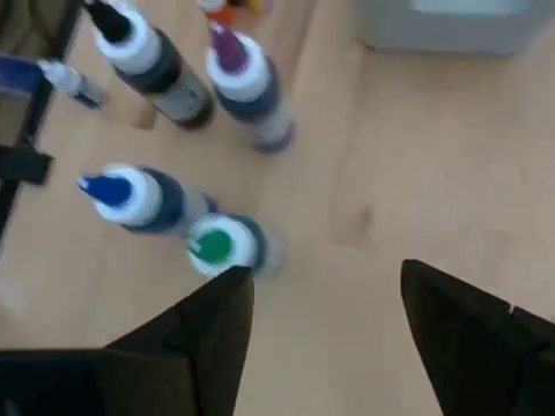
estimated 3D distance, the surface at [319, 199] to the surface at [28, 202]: 0.22 m.
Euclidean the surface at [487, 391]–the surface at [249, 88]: 0.15 m.
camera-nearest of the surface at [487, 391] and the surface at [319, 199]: The surface at [487, 391].
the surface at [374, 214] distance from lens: 0.24 m.
